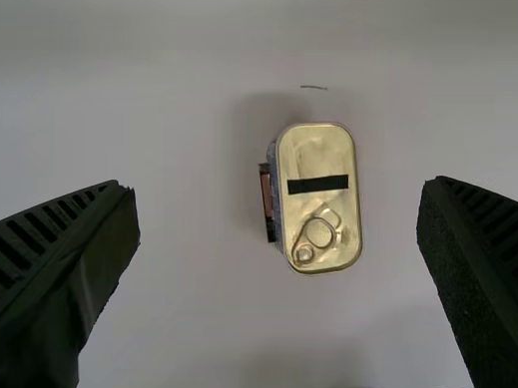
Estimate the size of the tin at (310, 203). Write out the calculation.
True span ≈ 10.1 cm
Edge pixels: (304, 123), (316, 274)
Apparent span = √((316 - 304)² + (274 - 123)²) = 151 px
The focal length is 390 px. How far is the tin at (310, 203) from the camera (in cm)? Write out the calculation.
Distance = focal length · true span / apparent span = 390 · 10.1 / 151 = 26.1 cm
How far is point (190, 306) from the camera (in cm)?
28.0
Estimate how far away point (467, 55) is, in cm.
35.9
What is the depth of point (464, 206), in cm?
10.0
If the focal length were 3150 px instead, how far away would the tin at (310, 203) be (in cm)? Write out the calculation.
Distance = focal length · true span / apparent span = 3150 · 10.1 / 151 = 210.7 cm
